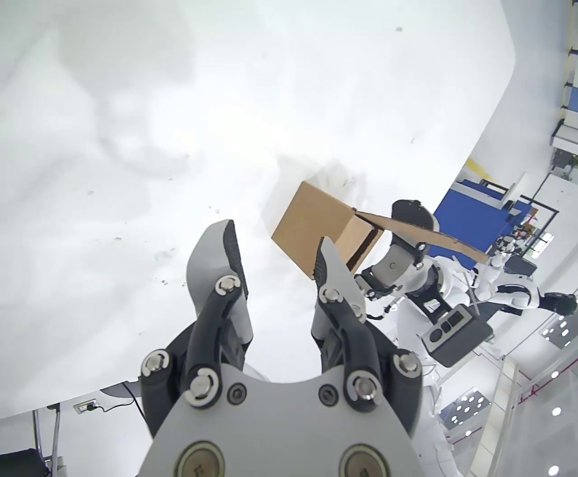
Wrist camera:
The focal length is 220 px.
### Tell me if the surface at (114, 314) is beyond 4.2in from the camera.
yes

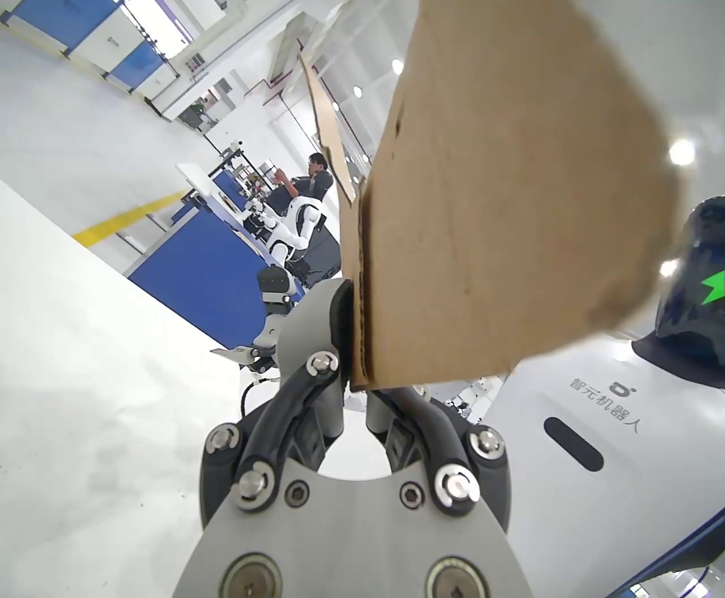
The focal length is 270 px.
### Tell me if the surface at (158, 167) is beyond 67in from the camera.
yes

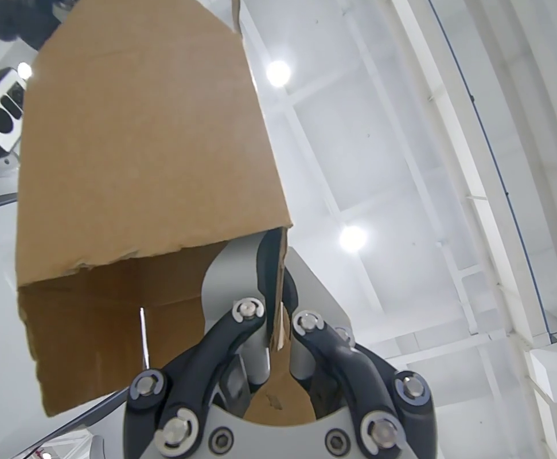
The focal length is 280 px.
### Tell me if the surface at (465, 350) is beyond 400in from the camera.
no

